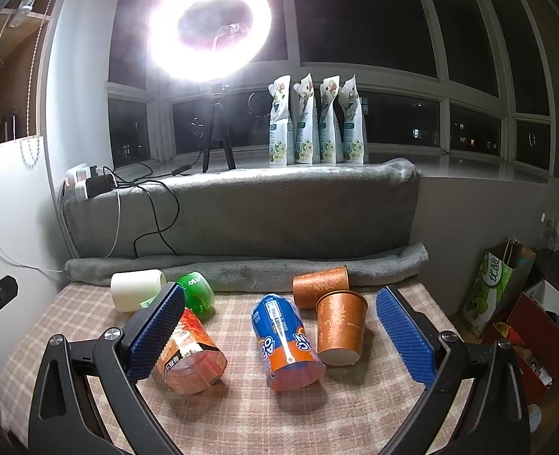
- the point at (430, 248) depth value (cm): 43.7
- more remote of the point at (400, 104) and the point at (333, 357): point at (400, 104)
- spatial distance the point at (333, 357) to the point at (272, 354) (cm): 7.4
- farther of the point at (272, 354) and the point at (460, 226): point at (460, 226)
